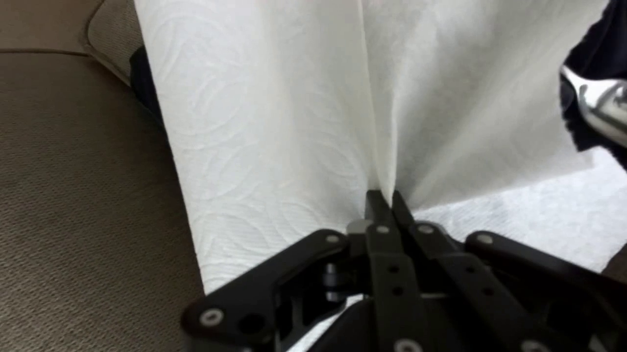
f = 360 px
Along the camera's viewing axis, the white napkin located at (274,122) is 18.6 cm out.
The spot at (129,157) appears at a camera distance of 36.2 cm.
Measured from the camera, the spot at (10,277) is 25.8 cm away.
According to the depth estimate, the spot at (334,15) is 16.8 cm from the camera.
